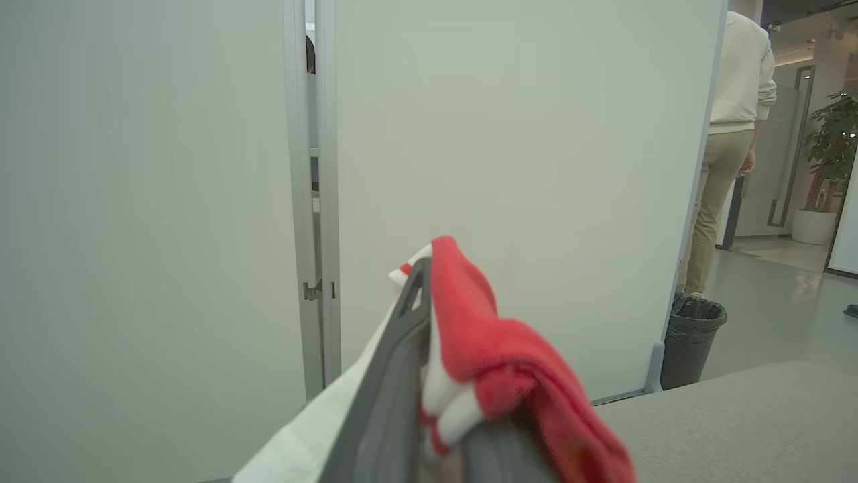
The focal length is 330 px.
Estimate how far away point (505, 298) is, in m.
0.80
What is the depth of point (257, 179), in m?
0.59
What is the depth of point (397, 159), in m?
0.66
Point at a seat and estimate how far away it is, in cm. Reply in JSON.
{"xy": [737, 416], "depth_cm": 48.4}
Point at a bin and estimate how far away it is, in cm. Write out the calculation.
Location: (694, 341)
Edges: (665, 339), (710, 349)
Size in the image = √((710 - 665)² + (349 - 339)²) = 46 px
Real size ≈ 14.1 cm
Depth = focal length × real size / size in the image = 330 × 14.1 / 46 = 101.2 cm
